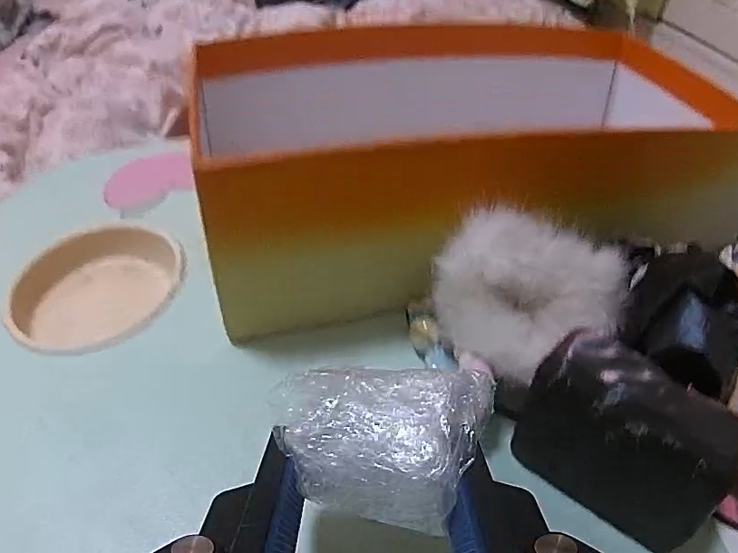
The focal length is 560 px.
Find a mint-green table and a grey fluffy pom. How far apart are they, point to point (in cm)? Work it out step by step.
Mint-green table: pixel (56, 463), depth ~ 14.7 cm
Grey fluffy pom: pixel (523, 282), depth ~ 14.7 cm
Difference in the image plane ~ 14.8 cm
Depth difference = 14.7 - 14.7 = 0.0 cm
Straight-line distance = sqrt(difference in the image plane**2 + depth difference**2) = sqrt(14.8**2 + 0.0**2) = 14.8 cm
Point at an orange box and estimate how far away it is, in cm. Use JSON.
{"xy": [464, 173], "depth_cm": 16.5}
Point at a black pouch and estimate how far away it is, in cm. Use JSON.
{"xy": [627, 454], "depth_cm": 11.9}
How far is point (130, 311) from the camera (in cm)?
20.4
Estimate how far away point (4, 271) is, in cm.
21.5
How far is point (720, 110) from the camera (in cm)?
22.1
